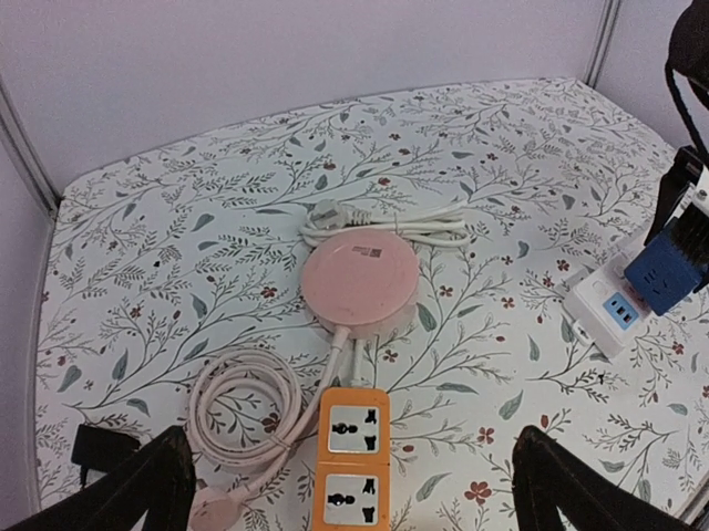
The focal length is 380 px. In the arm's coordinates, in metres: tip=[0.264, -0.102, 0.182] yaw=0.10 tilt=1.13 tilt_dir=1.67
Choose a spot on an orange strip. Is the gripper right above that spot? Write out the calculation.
Orange strip: pixel (352, 470)
Where the gripper would land: (348, 495)
Offset right in the image ≈ 0.003 m
Offset up in the image ≈ 0.017 m
Image right, in the arm's axes = (cos(yaw), sin(yaw)) = (cos(0.10), sin(0.10)) = (0.995, 0.100)
Image up, in the arm's axes = (-sin(yaw), cos(yaw)) = (-0.100, 0.995)
Move = offset right × image right + offset up × image up = 0.003 × (0.995, 0.100) + 0.017 × (-0.100, 0.995) = (0.001, 0.017) m
Goal = tip + move = (0.264, -0.102) + (0.001, 0.017) = (0.265, -0.085) m
Length of the move = √(0.001² + 0.017²) = 0.017 m
Lined up (within 0.02 m)? 0.017 < 0.02, so yes
